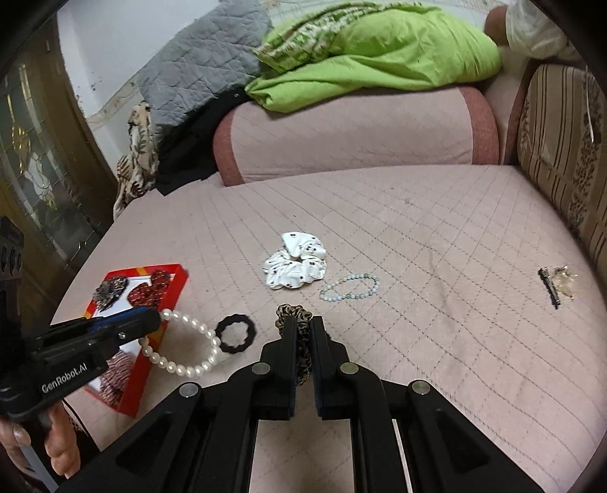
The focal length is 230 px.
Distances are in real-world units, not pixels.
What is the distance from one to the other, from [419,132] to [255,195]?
1.360 ft

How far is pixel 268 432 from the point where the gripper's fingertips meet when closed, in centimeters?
14.5

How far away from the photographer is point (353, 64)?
1.245 ft

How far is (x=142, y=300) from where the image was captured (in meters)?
0.32

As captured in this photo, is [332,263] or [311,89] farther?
[311,89]

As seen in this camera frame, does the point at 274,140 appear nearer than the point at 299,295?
No

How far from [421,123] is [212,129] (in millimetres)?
581

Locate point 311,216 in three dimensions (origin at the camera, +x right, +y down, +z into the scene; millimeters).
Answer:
(21, -80, 404)

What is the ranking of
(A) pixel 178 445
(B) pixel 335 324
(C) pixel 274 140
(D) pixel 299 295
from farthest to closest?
(C) pixel 274 140
(D) pixel 299 295
(B) pixel 335 324
(A) pixel 178 445

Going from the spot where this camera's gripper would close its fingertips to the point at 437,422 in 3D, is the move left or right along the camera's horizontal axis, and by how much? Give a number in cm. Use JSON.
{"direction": "right", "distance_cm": 3.9}

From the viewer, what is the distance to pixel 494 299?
0.21 m

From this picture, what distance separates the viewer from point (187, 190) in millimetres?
655

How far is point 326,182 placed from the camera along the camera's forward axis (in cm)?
47.7

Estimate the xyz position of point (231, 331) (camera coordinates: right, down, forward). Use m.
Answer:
(-0.087, 0.089, 0.282)

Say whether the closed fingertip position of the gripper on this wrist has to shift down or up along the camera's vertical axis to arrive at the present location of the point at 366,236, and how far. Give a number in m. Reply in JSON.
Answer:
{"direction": "up", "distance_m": 0.075}

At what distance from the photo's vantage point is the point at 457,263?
25.8cm

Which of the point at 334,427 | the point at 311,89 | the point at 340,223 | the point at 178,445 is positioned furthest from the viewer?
the point at 311,89

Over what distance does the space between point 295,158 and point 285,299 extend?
397 mm

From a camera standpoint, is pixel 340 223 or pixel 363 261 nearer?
pixel 363 261

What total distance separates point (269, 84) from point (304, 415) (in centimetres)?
65.2

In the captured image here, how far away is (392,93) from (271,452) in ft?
2.21

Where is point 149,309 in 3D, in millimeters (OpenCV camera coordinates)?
(-115, 36, 149)

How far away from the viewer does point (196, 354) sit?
268 millimetres

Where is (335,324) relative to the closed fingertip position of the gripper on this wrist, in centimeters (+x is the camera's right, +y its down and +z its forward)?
(3.9, 3.4, 12.7)

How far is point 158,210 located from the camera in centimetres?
62.3

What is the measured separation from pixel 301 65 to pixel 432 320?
24.84 inches

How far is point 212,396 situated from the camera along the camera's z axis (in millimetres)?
64
